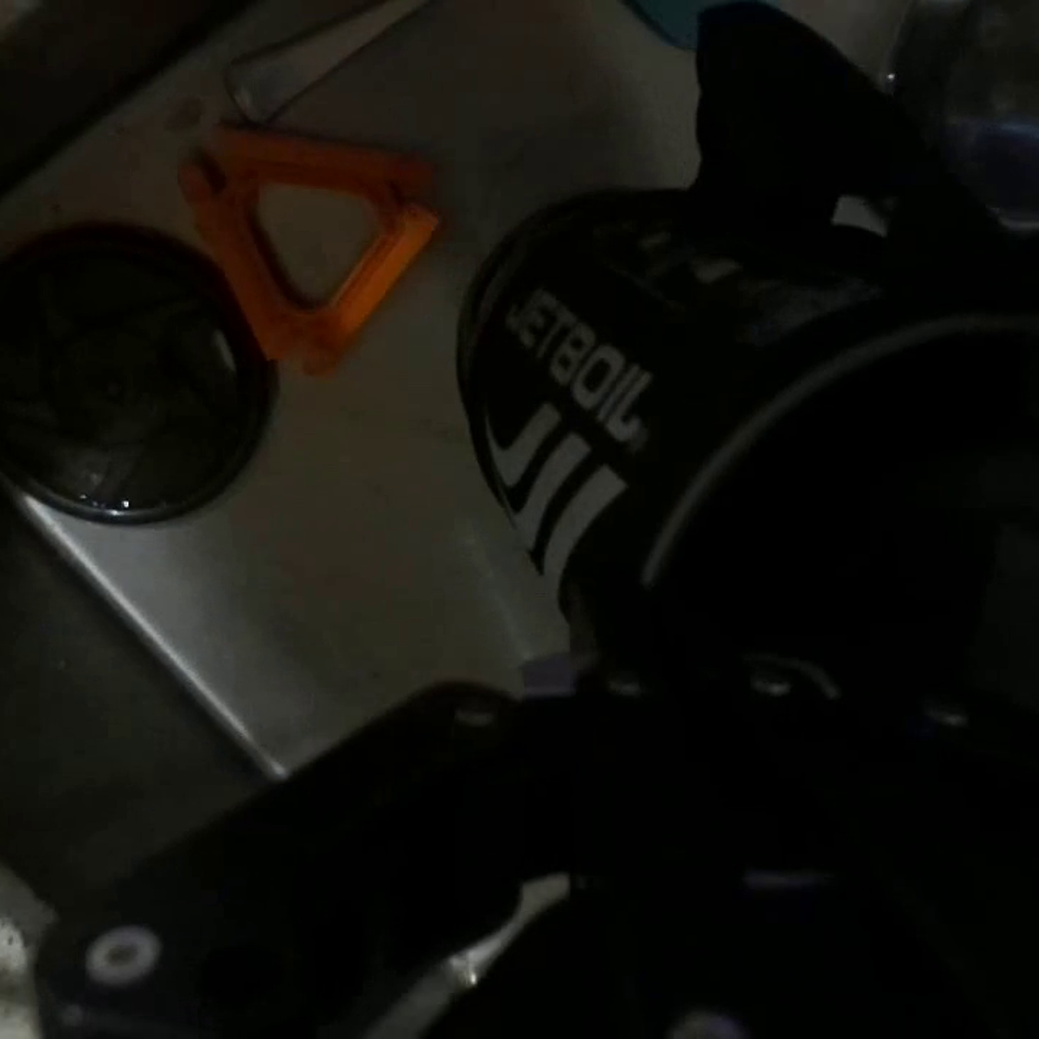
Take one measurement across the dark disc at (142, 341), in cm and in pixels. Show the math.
Real size ≈ 11.1 cm
Endpoints: (18, 483), (210, 264)
Size in pixels = √((210 - 18)² + (483 - 264)²) = 291 px
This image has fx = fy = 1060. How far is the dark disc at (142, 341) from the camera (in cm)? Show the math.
Distance from the camera = focal length × real size / size in pixels = 1060 × 11.1 / 291 = 40.4 cm
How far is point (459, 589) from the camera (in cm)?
42.9
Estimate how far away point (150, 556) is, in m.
0.418
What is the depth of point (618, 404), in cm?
17.6
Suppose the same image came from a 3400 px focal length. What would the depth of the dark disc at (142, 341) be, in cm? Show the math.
Distance from the camera = focal length × real size / size in pixels = 3400 × 11.1 / 291 = 129.7 cm
